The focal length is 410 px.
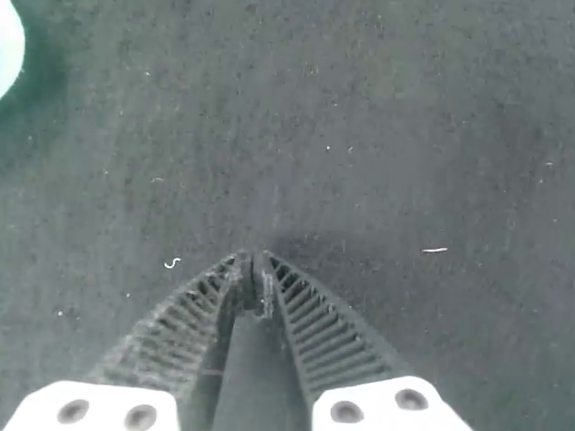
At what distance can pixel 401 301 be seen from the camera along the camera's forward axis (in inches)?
5.72

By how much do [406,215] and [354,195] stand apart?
0.021 m

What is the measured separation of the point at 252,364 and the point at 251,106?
0.292ft

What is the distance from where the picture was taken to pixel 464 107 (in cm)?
15.9

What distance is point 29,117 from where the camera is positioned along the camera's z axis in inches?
5.30

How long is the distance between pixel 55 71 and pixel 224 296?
0.317 ft

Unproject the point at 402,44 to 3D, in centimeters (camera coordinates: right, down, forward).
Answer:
(4.4, -6.5, 15.7)

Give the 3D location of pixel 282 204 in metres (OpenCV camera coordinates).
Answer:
(-0.002, -0.004, 0.143)

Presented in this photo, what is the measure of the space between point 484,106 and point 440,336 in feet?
0.290

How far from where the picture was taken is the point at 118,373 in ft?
0.267

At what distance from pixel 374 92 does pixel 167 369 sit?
0.119 metres

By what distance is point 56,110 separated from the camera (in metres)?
0.136

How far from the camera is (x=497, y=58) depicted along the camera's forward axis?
0.531 feet

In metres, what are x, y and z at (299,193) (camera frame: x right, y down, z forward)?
(0.004, -0.008, 0.144)

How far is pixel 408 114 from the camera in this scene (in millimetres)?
156

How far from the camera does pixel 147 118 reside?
141 mm

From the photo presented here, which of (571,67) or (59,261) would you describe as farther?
(571,67)

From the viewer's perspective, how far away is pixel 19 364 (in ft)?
0.425

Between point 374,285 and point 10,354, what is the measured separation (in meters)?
0.120
